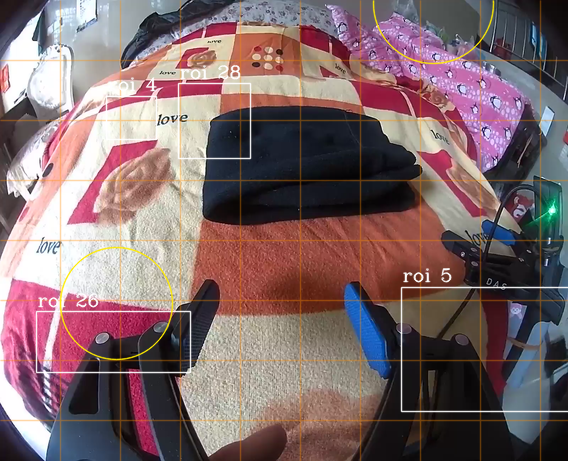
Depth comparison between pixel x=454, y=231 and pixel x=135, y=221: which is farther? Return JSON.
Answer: {"answer": "pixel x=454, y=231"}
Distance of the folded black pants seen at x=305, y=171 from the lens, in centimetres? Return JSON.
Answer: {"answer_cm": 15.2}
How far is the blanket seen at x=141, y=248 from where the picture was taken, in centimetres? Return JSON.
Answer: {"answer_cm": 15.6}
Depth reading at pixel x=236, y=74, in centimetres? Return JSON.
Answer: {"answer_cm": 53.1}
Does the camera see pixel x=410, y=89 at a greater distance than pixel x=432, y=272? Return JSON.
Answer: {"answer": true}
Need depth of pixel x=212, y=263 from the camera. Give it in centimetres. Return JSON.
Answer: {"answer_cm": 15.5}
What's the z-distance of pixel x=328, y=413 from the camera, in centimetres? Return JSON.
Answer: {"answer_cm": 9.4}
